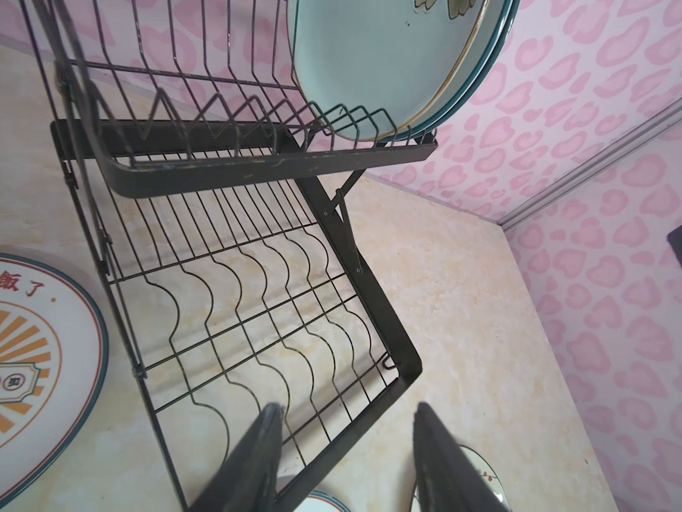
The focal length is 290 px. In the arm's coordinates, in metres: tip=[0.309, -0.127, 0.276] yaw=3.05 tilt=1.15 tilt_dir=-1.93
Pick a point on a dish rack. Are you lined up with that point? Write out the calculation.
Dish rack: at (255, 317)
Where the gripper would land if it went straight down: (211, 450)
Error right in the picture: about 0.017 m
Error up in the picture: about 0.131 m
Picture right, in the arm's axes = (cos(yaw), sin(yaw)) = (cos(3.05), sin(3.05)) = (-0.996, 0.091)
Picture up, in the arm's axes = (-sin(yaw), cos(yaw)) = (-0.091, -0.996)
Move = error right * picture right + error up * picture up = 0.017 * (-0.996, 0.091) + 0.131 * (-0.091, -0.996) = (-0.029, -0.129) m
Goal = tip + move = (0.309, -0.127) + (-0.029, -0.129) = (0.280, -0.256) m
Length of the move = sqrt((-0.029)^2 + (-0.129)^2) = 0.132 m
Lined up (within 0.02 m)? 0.132 >= 0.02, so no
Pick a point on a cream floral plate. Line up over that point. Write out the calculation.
Cream floral plate: at (28, 350)
Where the gripper would land if it went straight down: (211, 450)
Error right in the picture: about -0.168 m
Error up in the picture: about 0.066 m
Picture right, in the arm's axes = (cos(yaw), sin(yaw)) = (cos(3.05), sin(3.05)) = (-0.996, 0.091)
Picture up, in the arm's axes = (-sin(yaw), cos(yaw)) = (-0.091, -0.996)
Move = error right * picture right + error up * picture up = -0.168 * (-0.996, 0.091) + 0.066 * (-0.091, -0.996) = (0.161, -0.081) m
Goal = tip + move = (0.309, -0.127) + (0.161, -0.081) = (0.470, -0.208) m
Length of the move = sqrt(0.161^2 + (-0.081)^2) = 0.180 m
Lined up to begin with (within 0.02 m)? 0.180 >= 0.02, so no
